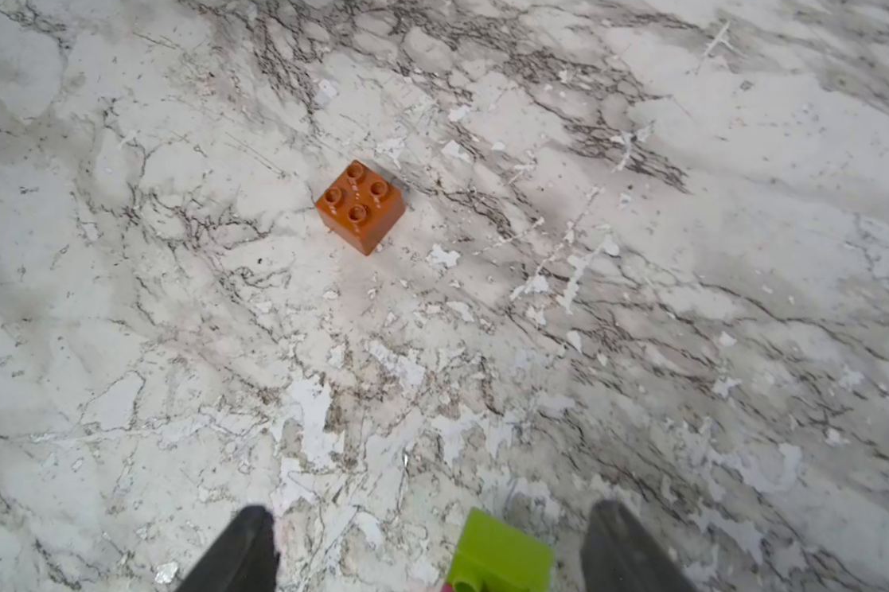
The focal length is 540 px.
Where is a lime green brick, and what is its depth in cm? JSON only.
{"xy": [501, 566], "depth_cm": 17.9}
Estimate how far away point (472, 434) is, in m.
0.232
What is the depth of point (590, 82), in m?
0.307
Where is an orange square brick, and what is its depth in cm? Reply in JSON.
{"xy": [362, 205], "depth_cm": 26.0}
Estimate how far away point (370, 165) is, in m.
0.298
